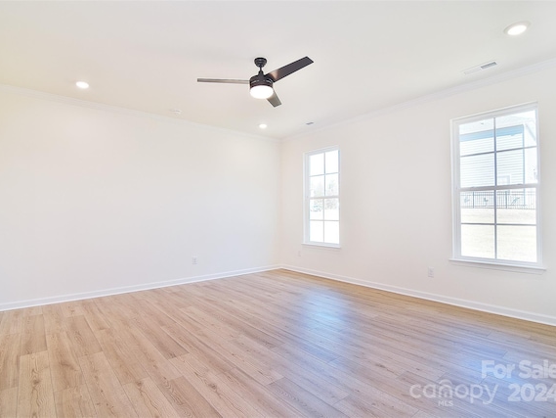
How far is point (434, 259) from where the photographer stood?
405 cm

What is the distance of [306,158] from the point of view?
236 inches

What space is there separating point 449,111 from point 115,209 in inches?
191

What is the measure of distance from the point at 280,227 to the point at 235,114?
8.74ft

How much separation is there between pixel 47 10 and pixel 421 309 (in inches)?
186

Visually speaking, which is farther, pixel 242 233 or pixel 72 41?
pixel 242 233

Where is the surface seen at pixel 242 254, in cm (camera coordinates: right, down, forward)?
(-69, 88, 576)

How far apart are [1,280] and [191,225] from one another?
8.25 feet

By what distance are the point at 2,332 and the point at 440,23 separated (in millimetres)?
4989

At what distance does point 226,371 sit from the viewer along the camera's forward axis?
2208mm

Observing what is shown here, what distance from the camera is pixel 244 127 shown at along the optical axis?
545cm

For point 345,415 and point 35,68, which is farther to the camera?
point 35,68

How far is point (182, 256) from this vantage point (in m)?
4.98

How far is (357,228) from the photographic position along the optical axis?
4978mm

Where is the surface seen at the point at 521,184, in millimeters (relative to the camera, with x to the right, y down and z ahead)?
(2748, -276, 3415)

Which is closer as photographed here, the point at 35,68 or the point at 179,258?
the point at 35,68

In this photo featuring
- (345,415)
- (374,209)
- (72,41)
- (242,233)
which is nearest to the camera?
(345,415)

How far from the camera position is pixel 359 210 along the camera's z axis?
4.97 metres

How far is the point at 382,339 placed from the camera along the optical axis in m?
2.79

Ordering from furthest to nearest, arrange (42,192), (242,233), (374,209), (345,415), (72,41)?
(242,233) > (374,209) > (42,192) > (72,41) > (345,415)

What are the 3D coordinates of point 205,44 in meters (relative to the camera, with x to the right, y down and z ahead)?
(-0.68, -1.53, 2.74)

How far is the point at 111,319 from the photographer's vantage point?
3258 millimetres

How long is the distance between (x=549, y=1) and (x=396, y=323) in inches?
120
